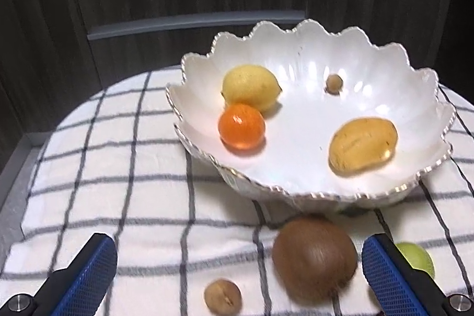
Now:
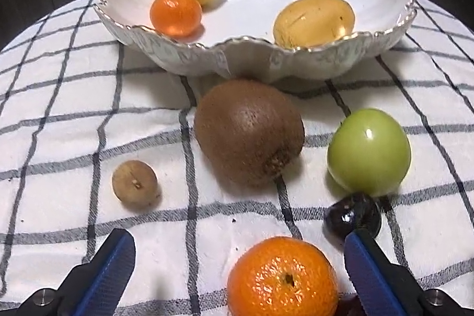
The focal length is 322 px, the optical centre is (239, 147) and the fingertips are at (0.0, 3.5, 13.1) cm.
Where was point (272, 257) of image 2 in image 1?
out of view
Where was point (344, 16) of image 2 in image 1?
[389, 141]
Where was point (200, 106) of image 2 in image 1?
[277, 238]
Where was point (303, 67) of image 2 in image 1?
[359, 204]
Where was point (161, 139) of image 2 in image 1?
[241, 258]
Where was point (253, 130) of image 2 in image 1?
[325, 270]
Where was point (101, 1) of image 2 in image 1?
[172, 109]
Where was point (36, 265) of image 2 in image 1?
out of view
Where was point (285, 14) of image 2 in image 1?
[340, 139]
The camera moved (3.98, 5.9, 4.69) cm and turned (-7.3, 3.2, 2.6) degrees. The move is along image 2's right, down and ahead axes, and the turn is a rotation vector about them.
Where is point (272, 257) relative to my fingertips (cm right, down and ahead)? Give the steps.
Match in image 1: out of view, so can't triangulate
Depth ≈ 12.1 cm
Right of the camera ≈ 1.3 cm
Down from the camera ≈ 4.3 cm
From the fingertips = (right, down, depth) - fingertips = (1.3, 4.3, 12.1) - (0.0, 3.5, 13.1) = (1.3, 0.8, -1.0) cm
Would closing now pinch that exact spot? yes
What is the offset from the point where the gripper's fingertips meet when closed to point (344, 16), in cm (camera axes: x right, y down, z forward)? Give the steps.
Match in image 1: (389, 141)
Lens distortion: too large to triangulate
Depth ≈ 23.8 cm
Right of the camera ≈ 8.6 cm
Down from the camera ≈ -10.7 cm
From the fingertips = (right, down, depth) - fingertips = (8.6, -10.7, 23.8) - (0.0, 3.5, 13.1) = (8.6, -14.2, 10.7) cm
Would closing now pinch that exact spot? no
